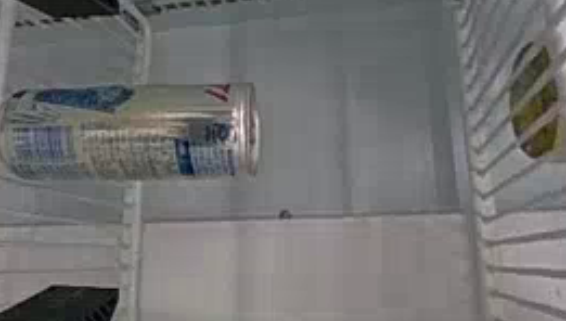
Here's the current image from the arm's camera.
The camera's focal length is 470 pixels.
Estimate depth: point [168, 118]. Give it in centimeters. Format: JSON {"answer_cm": 24.1}
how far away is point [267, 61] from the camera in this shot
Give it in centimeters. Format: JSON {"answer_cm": 42.6}
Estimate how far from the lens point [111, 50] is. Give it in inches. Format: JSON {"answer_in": 17.1}
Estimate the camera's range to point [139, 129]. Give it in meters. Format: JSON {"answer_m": 0.241}
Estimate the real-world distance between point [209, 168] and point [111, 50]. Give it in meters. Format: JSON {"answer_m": 0.247}
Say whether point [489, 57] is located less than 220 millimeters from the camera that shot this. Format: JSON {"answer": false}
